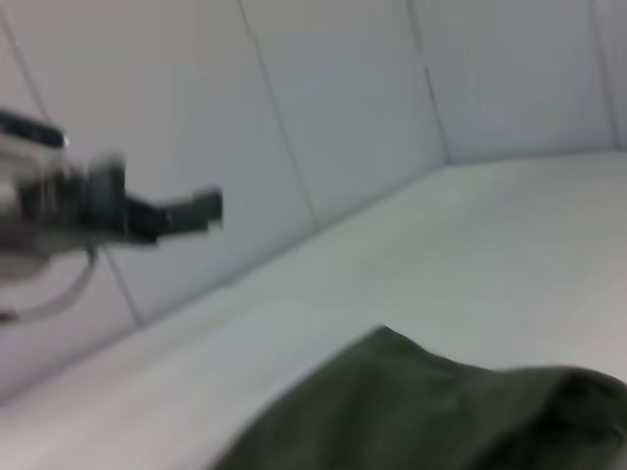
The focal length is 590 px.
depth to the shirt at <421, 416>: 503 millimeters
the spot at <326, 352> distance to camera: 695 millimeters
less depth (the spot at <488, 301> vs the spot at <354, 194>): the spot at <488, 301>
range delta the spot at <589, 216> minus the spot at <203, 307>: -197 millimeters
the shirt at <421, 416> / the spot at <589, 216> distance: 450 millimeters
